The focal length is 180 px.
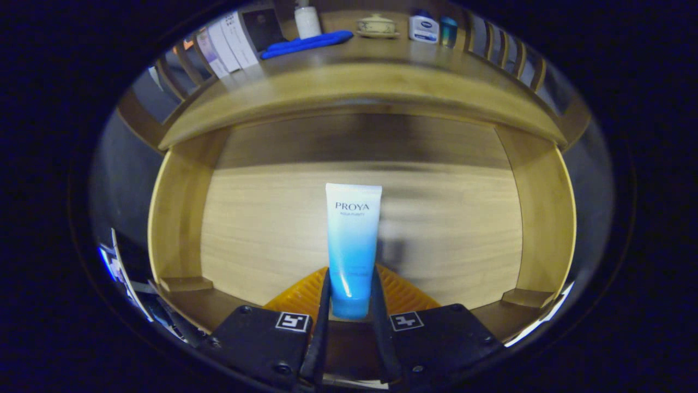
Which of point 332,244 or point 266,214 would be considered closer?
point 332,244

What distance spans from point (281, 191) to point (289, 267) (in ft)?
0.35

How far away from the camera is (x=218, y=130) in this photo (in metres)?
0.22

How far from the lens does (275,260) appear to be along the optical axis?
7.12 inches

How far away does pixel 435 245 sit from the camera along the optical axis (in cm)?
17.3

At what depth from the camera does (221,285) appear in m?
0.17

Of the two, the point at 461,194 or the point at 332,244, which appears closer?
the point at 332,244

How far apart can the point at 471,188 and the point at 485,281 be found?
0.14 metres

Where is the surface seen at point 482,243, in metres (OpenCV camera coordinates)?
(0.158, 0.063, 0.166)

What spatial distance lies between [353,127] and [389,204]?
0.14 meters

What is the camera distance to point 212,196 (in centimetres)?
21.9

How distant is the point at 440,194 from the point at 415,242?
71 millimetres

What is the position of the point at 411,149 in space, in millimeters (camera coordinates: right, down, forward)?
(76, -73, 214)

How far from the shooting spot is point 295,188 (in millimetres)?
212

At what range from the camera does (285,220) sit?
0.652ft

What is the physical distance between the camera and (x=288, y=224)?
0.20 metres

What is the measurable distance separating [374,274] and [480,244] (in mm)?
145

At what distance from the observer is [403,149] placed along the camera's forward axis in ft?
0.71

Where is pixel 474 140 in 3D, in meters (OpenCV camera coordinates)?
(0.188, -0.104, 0.211)

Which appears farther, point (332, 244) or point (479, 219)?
point (479, 219)

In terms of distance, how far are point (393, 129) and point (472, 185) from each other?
0.14 metres
